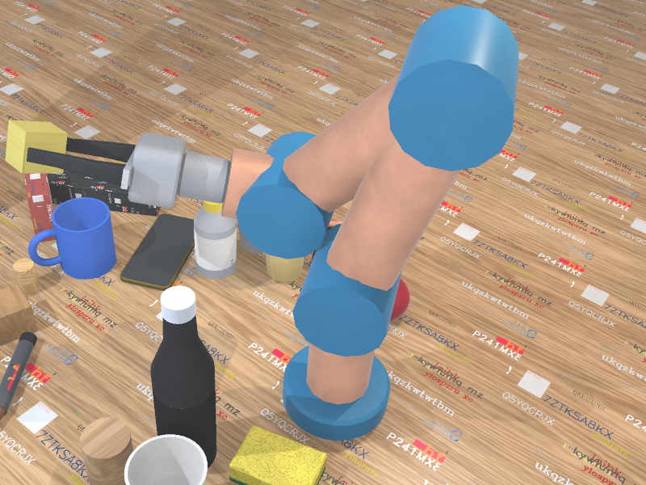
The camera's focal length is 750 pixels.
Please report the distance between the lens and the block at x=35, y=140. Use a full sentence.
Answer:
The distance from the camera to the block at x=35, y=140 is 27.9 inches.
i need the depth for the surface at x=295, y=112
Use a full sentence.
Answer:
The depth of the surface at x=295, y=112 is 52.9 inches.
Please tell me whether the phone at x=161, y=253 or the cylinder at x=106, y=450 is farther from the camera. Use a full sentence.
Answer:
Of the phone at x=161, y=253 and the cylinder at x=106, y=450, the one with the larger depth is the phone.
